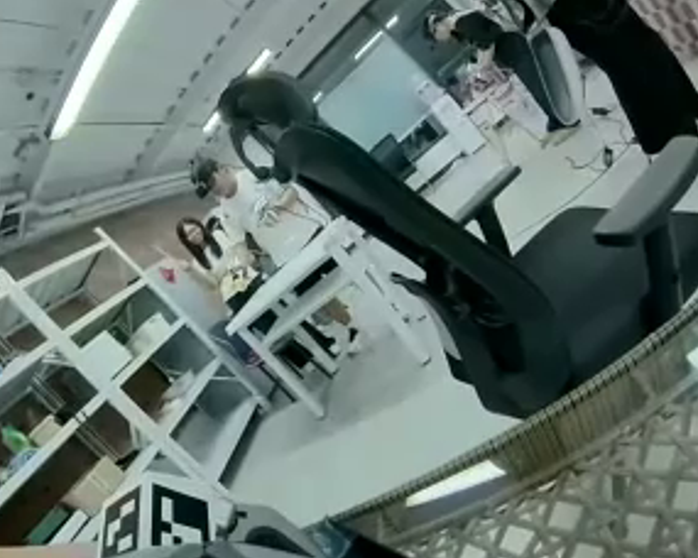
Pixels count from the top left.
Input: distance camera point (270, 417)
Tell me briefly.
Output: Roughly 2.59 m from the viewpoint.
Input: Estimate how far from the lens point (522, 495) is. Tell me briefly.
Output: Maybe 0.30 m.
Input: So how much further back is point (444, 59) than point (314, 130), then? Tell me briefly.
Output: 4.41 m behind.
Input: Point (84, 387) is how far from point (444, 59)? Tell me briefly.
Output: I'd say 5.52 m.
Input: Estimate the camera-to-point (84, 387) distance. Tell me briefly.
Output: The camera is 1.87 m from point (84, 387).
